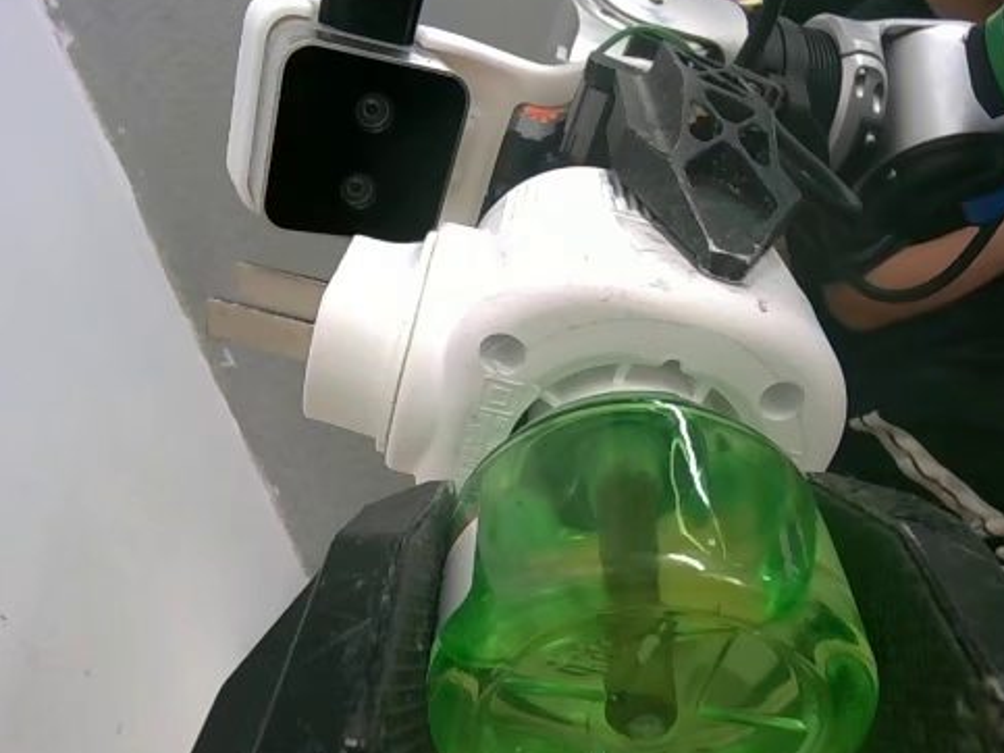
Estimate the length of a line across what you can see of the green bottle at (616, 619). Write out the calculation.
True span ≈ 3.8 cm
Endpoints: (439, 626), (854, 610)
Span in the image = √((854 − 439)² + (626 − 610)²) = 415 px
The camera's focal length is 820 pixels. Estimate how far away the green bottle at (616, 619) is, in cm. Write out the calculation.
Distance = focal length × true span / span in the image = 820 × 3.8 / 415 = 7.5 cm
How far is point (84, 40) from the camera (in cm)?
54.4
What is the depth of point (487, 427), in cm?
10.8
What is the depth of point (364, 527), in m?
0.081
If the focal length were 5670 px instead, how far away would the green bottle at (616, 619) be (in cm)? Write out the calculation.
Distance = focal length × true span / span in the image = 5670 × 3.8 / 415 = 51.9 cm
